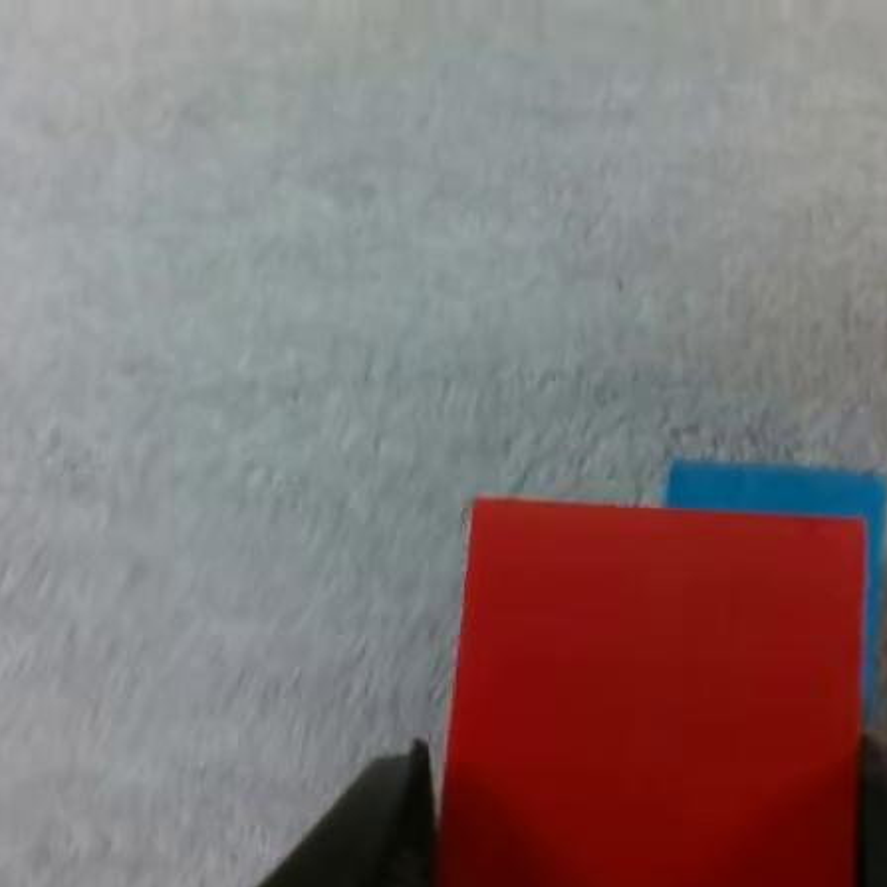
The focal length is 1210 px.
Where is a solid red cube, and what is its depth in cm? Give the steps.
Pixel: (655, 723)
Endpoints: (454, 708), (858, 732)
Size in the image = √((858 − 454)² + (732 − 708)²) = 405 px
Real size ≈ 3.9 cm
Depth = focal length × real size ÷ size in the image = 1210 × 3.9 ÷ 405 = 11.7 cm
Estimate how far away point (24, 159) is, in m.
0.335
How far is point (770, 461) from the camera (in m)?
0.260
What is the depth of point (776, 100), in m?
0.291
